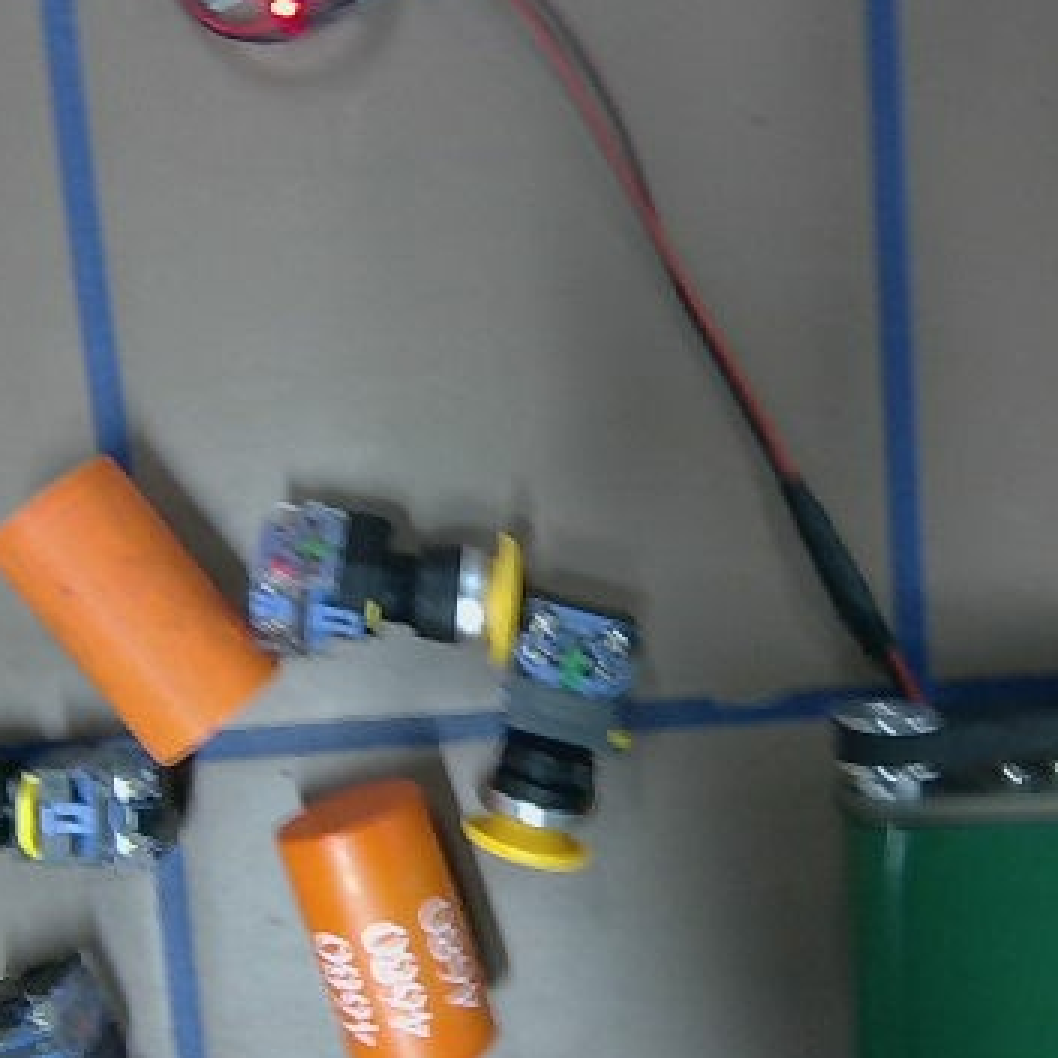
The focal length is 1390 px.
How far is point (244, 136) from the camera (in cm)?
41.2
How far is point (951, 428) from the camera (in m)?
0.423
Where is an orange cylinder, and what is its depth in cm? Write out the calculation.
Position in the image: (85, 548)
Edge pixels: (41, 495), (223, 722)
Size in pixels = √((223 - 41)² + (722 - 495)²) = 291 px
Actual size ≈ 8.1 cm
Depth = focal length × actual size / size in pixels = 1390 × 8.1 / 291 = 38.7 cm
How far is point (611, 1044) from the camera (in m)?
0.453
